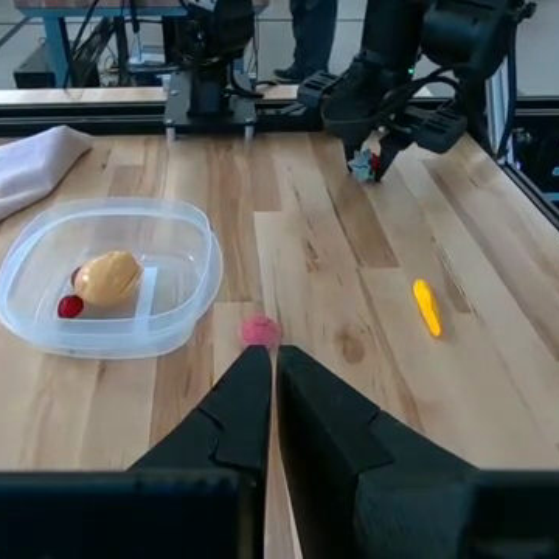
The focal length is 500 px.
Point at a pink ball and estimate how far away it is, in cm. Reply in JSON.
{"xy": [260, 328], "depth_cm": 40.9}
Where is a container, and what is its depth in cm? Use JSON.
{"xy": [154, 227], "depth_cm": 50.9}
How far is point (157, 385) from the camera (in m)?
0.370
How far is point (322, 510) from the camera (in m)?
0.073
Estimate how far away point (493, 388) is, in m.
0.368
